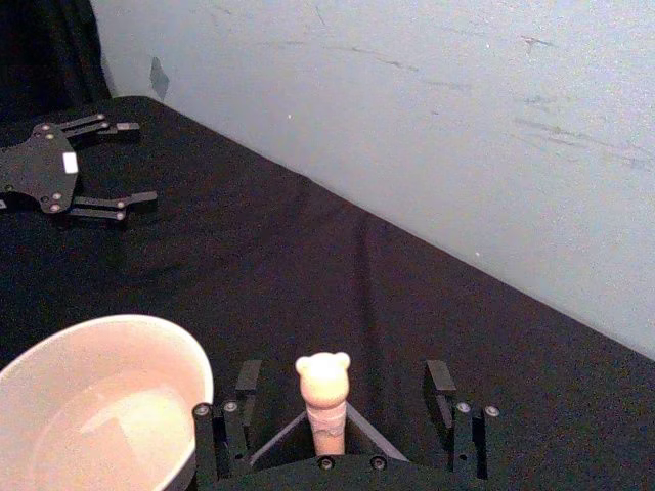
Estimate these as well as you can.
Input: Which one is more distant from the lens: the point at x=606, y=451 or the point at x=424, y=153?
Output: The point at x=424, y=153.
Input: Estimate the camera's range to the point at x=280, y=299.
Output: 15.2 in.
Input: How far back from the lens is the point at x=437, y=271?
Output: 16.5 in.
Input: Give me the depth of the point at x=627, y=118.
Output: 11.4 in.
